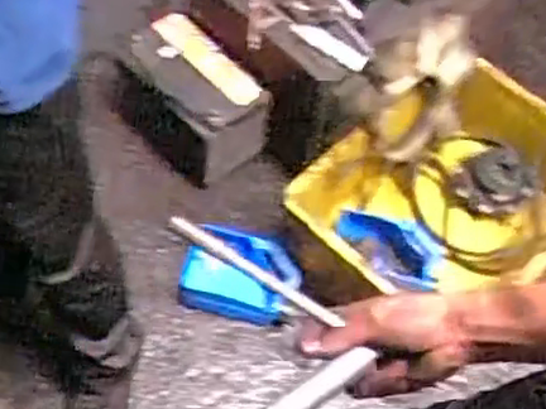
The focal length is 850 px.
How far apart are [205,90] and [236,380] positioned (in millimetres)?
601

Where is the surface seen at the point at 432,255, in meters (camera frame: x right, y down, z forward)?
(0.330, 0.106, 1.754)

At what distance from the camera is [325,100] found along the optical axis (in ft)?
5.41

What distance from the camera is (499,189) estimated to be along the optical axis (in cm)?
181.9

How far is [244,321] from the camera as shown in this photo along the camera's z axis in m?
1.64

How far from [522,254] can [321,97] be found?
549mm

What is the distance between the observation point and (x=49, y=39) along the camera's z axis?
991 mm

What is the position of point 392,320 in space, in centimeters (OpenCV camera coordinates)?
(9.6, 9.3, 68.2)

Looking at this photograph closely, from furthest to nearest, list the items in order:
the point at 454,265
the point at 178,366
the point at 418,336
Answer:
the point at 454,265, the point at 178,366, the point at 418,336

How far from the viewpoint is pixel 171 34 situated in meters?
1.79

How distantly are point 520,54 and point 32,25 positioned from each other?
143.0 cm

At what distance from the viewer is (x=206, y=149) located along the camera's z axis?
1807 millimetres

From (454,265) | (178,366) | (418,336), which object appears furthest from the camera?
(454,265)

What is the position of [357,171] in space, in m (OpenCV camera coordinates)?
(0.172, -0.069, 1.738)

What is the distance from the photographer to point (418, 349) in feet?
2.23

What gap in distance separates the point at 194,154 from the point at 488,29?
0.73m

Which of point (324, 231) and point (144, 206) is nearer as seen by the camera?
point (324, 231)

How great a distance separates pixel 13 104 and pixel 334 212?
35.06 inches

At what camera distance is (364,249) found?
170.1cm

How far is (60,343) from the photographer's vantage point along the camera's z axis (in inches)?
53.56

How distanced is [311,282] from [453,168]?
1.449 ft

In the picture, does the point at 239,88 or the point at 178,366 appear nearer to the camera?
the point at 178,366
